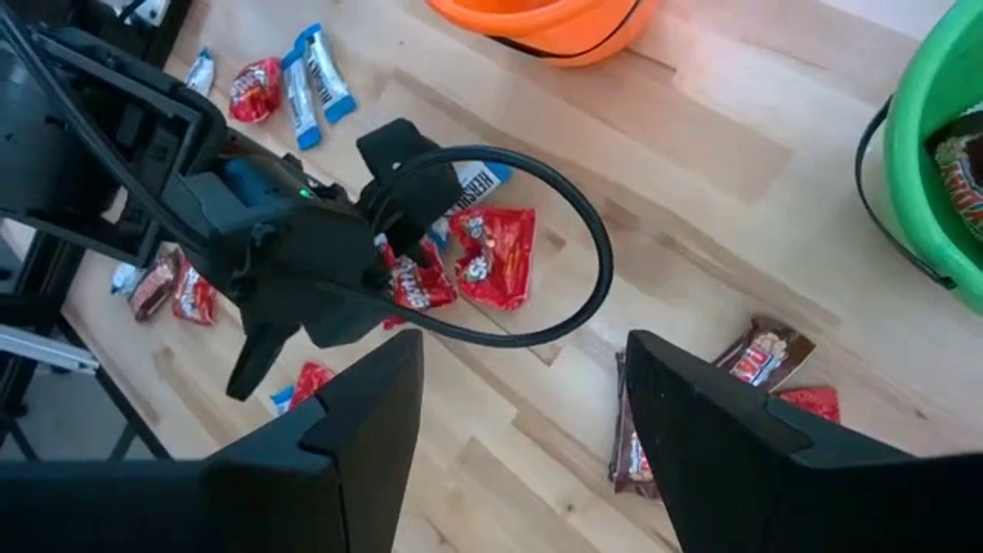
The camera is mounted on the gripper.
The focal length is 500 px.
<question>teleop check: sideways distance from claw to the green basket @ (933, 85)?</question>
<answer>Right 171 mm.</answer>
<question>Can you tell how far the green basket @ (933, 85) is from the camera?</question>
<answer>202 mm.</answer>
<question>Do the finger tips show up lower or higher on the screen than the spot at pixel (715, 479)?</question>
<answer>Higher.</answer>
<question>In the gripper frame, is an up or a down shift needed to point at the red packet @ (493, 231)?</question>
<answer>Down.</answer>
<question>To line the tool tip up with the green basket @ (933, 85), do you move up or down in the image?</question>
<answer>Up.</answer>
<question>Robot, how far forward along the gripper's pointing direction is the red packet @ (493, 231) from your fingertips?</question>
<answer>281 mm.</answer>
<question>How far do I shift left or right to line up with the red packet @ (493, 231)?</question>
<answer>Left 7 mm.</answer>
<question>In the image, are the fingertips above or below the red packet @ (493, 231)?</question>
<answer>Below.</answer>
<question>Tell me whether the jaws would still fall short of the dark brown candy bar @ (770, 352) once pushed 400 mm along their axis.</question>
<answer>No.</answer>
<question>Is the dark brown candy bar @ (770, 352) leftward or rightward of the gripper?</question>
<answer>Right.</answer>
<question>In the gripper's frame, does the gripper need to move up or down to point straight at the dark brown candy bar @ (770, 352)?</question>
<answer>Down.</answer>
